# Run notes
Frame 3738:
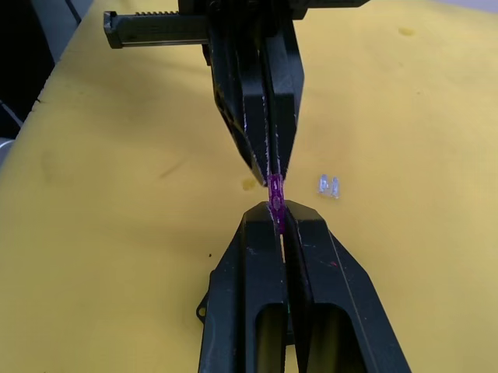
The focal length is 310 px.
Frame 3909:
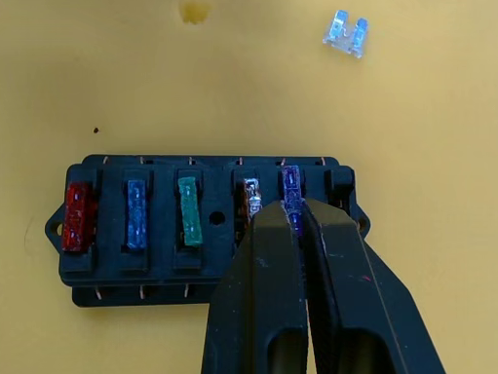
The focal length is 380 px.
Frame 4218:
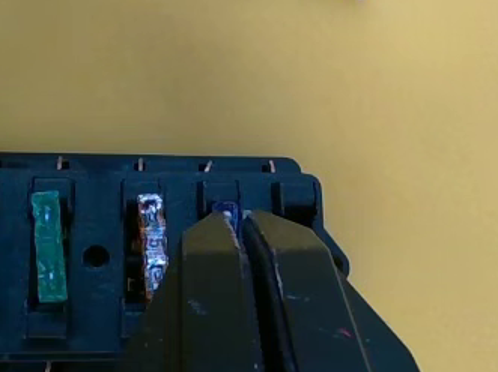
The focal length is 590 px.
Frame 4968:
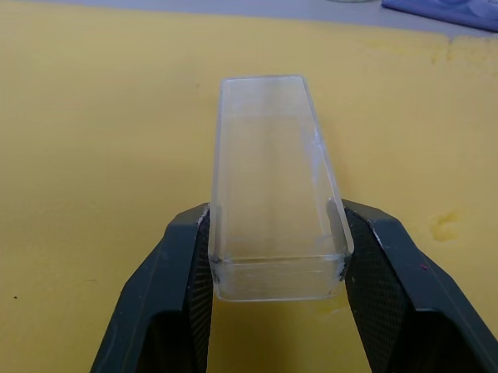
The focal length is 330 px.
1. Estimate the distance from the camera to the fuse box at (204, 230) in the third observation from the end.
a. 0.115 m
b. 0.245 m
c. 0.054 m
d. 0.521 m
a
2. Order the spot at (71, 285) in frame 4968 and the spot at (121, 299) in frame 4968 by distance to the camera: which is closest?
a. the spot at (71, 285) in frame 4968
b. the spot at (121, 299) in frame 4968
b
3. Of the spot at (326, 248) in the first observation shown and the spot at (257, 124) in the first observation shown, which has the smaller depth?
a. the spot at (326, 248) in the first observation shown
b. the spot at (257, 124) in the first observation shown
a
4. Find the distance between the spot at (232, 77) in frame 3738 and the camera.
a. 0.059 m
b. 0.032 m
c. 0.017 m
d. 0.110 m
d
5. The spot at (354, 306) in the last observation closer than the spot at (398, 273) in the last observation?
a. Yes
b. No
b
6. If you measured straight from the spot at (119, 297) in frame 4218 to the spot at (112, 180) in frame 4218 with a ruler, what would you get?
0.024 m.
